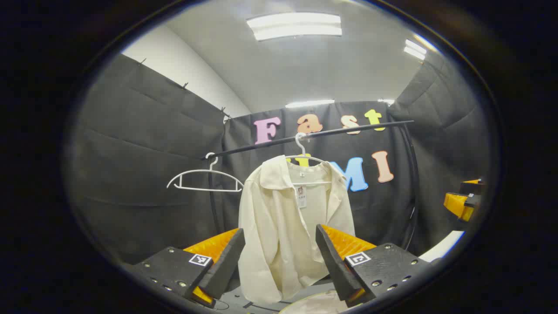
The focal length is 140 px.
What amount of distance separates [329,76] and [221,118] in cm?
216.0

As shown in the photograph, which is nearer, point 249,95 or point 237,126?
point 237,126

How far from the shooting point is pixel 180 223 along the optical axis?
2.339ft

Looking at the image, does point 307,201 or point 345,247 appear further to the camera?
point 307,201

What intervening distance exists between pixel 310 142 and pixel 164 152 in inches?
50.65

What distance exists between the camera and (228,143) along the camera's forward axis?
1499mm

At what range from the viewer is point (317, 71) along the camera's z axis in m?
2.06

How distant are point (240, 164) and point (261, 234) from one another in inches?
42.47

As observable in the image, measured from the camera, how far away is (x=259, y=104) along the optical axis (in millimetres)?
3060

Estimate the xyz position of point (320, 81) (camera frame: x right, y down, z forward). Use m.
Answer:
(0.848, -1.747, 2.292)

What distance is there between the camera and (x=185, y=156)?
96.7 cm

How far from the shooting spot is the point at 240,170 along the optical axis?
1.35 metres

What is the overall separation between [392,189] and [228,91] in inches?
117.37

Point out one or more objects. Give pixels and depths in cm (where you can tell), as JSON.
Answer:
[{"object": "black rail", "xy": [314, 134], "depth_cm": 53.6}, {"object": "empty white hanger", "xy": [205, 179]}, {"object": "cream shirt", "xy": [288, 226], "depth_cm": 39.9}]

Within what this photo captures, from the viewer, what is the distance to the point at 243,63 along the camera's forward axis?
74.66 inches

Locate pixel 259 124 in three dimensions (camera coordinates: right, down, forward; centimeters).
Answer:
(-21.0, -44.2, 152.5)

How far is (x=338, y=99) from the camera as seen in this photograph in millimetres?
2715

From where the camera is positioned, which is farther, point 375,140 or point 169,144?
point 375,140
